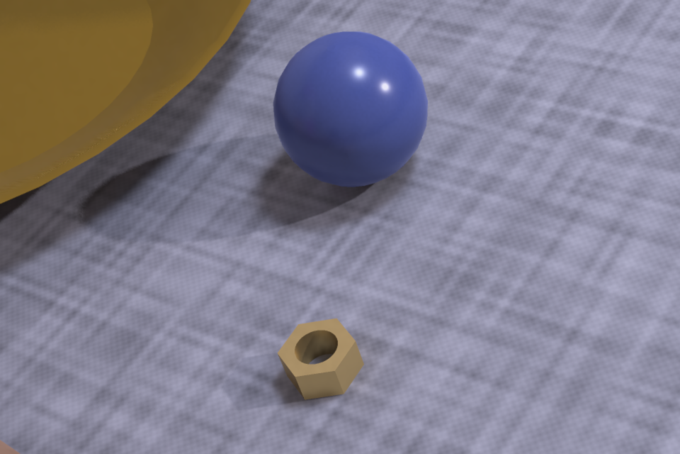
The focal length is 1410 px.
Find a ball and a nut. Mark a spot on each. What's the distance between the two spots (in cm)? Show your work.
Ball: pixel (350, 108), depth ≈ 34.3 cm
Nut: pixel (316, 345), depth ≈ 32.8 cm
Gap in the image plane ≈ 5.7 cm
Depth gap = 34.3 - 32.8 = 1.5 cm
Straight-line distance = sqrt(gap in the image plane^2 + depth gap^2) = sqrt(5.7^2 + 1.5^2) = 5.9 cm
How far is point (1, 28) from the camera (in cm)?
46.9
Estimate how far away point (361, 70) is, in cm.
34.5
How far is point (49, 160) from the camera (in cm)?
39.9
